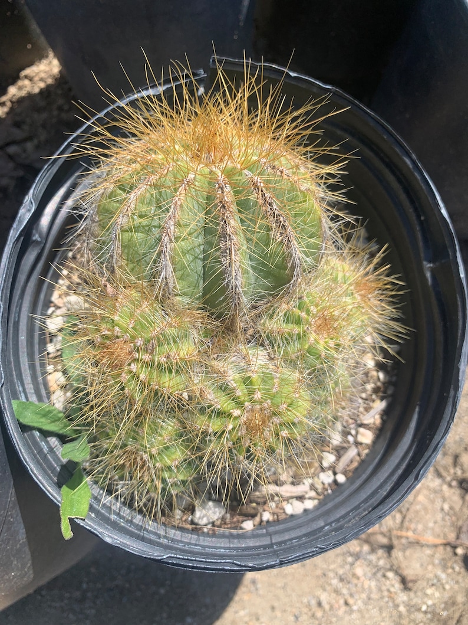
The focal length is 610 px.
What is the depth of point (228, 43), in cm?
39.6
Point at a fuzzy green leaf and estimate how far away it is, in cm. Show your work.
Location: (74, 501)
Opposite edges: (65, 539), (80, 467)
Apparent size = sqrt((80 - 65)^2 + (539 - 467)^2) = 74 px
True size: about 3.4 cm
Distance = focal length * true size / apparent size = 610 * 3.4 / 74 = 28.0 cm
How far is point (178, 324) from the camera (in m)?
0.28
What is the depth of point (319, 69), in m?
0.42
